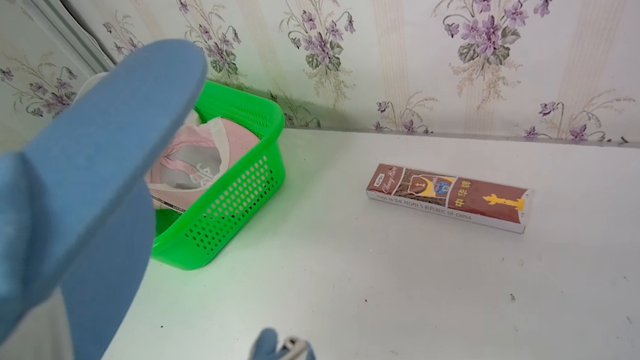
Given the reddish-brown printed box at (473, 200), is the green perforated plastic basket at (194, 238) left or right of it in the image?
Left
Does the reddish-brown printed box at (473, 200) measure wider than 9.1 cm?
Nope
